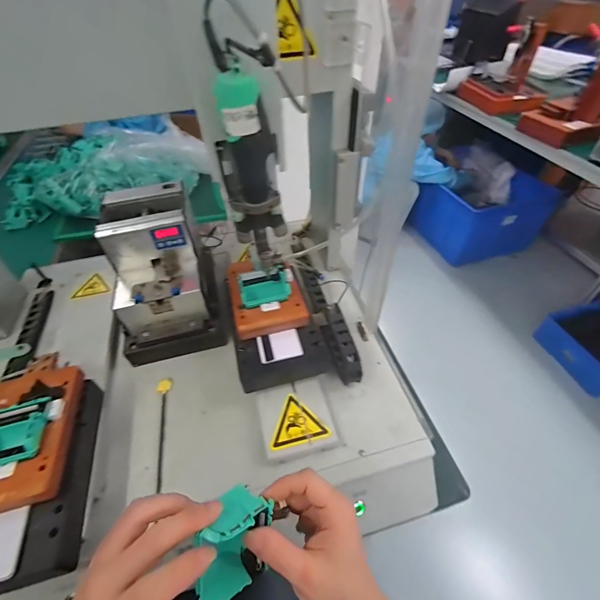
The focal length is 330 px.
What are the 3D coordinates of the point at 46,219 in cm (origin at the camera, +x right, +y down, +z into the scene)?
(-82.5, -26.3, 106.2)

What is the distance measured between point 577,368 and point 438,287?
108.7 cm

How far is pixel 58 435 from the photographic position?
1.151ft

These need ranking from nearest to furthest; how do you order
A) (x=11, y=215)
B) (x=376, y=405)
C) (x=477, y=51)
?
(x=376, y=405) → (x=11, y=215) → (x=477, y=51)

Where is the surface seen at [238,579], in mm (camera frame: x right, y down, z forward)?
(-50, 227, 265)

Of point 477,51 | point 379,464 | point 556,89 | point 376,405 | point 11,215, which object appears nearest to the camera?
point 379,464

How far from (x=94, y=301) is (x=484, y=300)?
2269mm

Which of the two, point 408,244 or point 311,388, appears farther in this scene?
point 408,244

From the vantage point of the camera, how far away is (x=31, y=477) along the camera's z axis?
12.70 inches

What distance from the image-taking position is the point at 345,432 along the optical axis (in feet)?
1.42

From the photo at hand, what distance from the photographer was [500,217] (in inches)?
70.49

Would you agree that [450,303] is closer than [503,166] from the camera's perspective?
No

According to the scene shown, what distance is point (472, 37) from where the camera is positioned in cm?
183.1

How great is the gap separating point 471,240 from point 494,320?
0.63 m

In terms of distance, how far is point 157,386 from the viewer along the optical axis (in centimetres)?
49.0

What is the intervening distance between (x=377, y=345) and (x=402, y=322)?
2257 mm

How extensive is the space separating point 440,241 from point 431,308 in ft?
1.93

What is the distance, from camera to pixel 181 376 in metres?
0.51

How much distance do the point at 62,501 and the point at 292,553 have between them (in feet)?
0.79

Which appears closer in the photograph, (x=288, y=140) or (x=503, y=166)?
(x=288, y=140)

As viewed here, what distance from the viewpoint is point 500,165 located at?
2.10m

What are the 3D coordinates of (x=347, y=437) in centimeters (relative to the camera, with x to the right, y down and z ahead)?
(6.3, 18.0, 42.8)

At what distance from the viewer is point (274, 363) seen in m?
0.43
